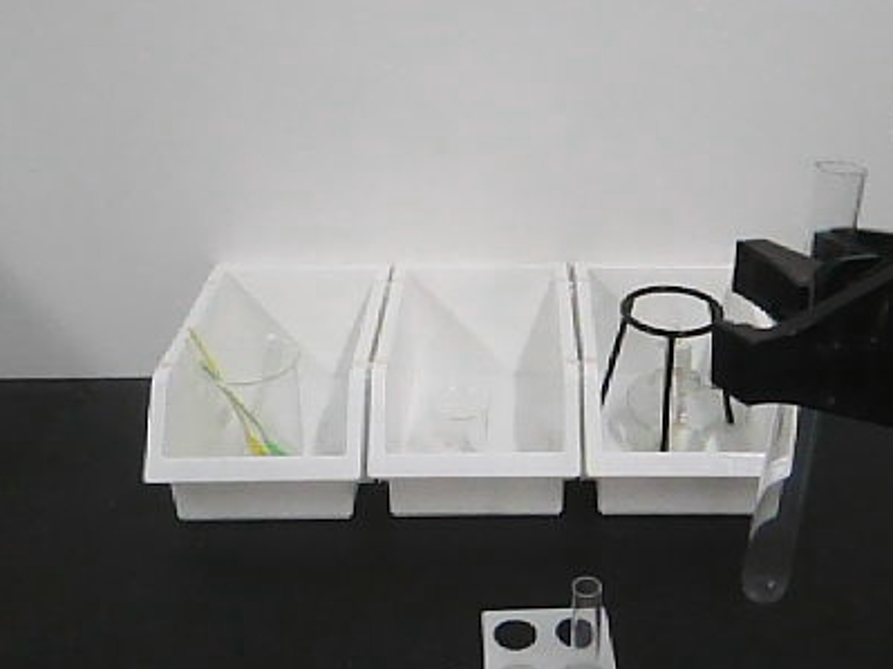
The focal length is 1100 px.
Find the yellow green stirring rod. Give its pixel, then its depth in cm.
(258, 435), 90.3 cm
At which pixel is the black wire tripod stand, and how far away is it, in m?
(630, 321), 0.980 m
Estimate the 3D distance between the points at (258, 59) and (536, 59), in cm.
22.6
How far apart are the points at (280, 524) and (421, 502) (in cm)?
10.8
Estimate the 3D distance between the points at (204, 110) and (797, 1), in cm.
49.6
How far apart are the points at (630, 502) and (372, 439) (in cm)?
19.7
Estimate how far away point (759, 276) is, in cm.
38.4
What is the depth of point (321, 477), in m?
0.795
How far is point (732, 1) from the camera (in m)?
0.885
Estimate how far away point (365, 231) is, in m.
0.966
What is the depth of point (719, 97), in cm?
91.8
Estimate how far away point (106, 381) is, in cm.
102.3
